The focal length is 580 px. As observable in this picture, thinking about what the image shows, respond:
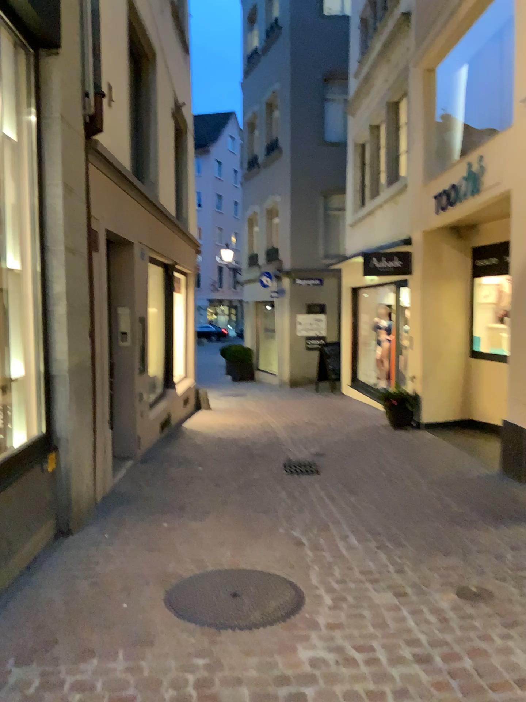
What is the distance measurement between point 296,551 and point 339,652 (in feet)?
4.21

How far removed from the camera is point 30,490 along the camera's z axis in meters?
3.42

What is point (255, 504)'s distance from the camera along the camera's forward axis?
4816 mm

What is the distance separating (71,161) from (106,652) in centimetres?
293

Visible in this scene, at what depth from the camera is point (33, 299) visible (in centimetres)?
384

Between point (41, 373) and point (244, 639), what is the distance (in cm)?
220

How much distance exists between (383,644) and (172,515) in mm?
2333

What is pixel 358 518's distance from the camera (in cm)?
443

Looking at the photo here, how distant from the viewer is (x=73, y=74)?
3770 mm

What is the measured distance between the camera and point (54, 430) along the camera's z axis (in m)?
3.83

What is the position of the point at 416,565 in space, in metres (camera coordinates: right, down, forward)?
(0.94, 1.34, 3.54)

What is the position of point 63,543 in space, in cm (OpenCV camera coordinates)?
(-131, 132, 384)

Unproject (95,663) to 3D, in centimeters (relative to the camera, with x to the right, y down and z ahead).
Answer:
(-69, 132, 241)

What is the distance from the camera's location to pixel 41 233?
3.87 m

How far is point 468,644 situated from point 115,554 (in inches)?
85.4

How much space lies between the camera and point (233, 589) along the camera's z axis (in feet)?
10.1

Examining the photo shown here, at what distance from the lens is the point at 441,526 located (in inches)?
167
